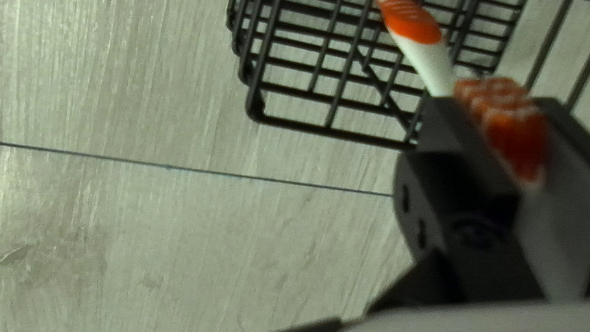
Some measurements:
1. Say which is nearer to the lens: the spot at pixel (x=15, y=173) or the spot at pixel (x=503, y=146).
spot at pixel (x=503, y=146)
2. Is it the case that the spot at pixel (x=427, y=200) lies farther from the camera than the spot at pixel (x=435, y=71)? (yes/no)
No
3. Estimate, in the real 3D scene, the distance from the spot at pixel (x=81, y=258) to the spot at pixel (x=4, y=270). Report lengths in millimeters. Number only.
39
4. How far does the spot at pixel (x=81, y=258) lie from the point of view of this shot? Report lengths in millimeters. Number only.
344
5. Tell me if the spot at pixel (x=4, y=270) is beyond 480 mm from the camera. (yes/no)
No
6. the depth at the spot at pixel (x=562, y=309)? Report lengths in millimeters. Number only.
88
